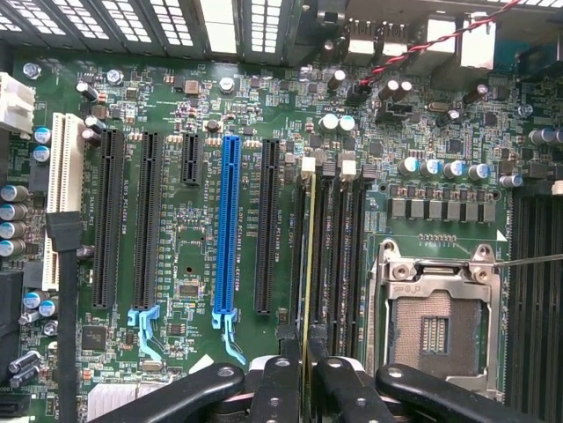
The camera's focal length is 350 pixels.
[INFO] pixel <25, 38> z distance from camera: 17.2 cm.
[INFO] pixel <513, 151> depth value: 19.8 cm.
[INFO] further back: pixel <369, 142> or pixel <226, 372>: Pixel <369, 142>.
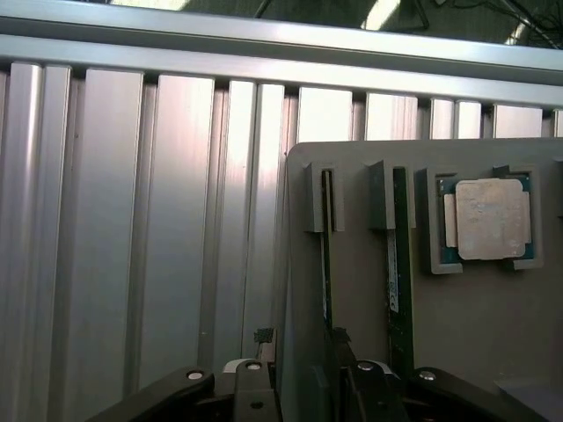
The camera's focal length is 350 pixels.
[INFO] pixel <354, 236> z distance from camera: 19.3 cm.
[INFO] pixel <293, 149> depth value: 19.6 cm.
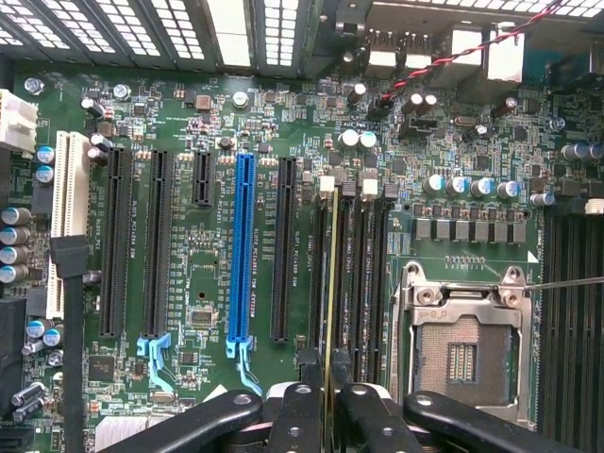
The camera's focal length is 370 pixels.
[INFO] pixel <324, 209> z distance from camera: 18.6 cm.
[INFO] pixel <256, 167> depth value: 18.8 cm.
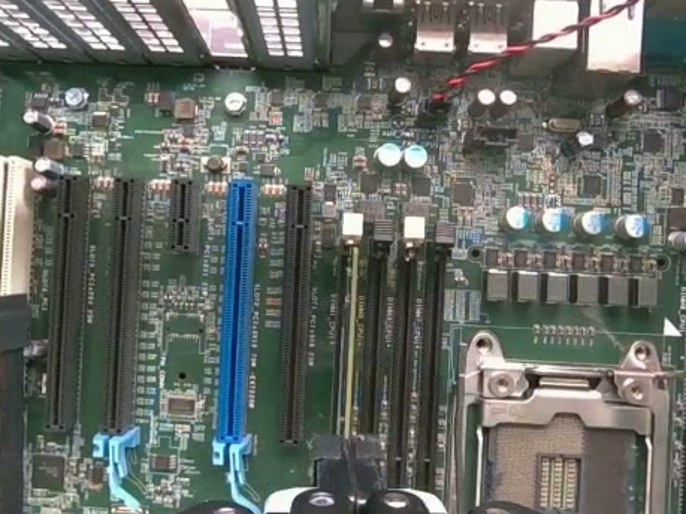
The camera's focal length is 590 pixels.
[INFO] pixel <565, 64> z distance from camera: 19.8 cm.
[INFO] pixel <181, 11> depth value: 16.6 cm.
